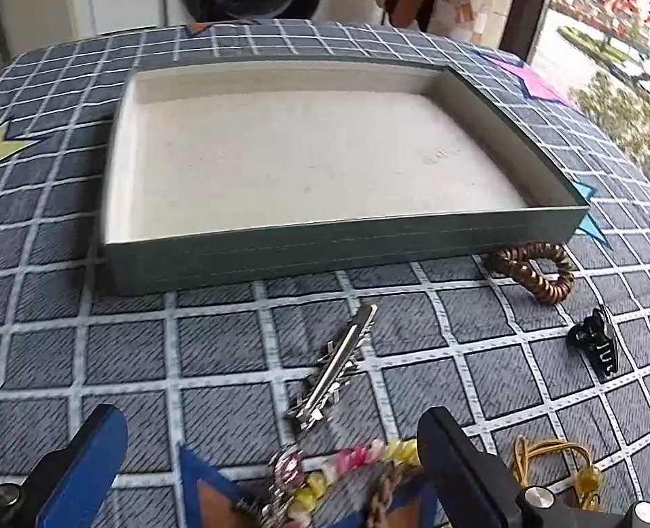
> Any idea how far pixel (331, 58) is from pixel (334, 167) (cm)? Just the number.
13.8
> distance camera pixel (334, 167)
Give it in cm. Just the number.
27.2
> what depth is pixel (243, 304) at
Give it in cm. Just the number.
19.3
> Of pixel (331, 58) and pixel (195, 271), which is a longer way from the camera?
pixel (331, 58)
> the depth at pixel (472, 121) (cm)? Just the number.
34.5
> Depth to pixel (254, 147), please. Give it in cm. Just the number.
27.6
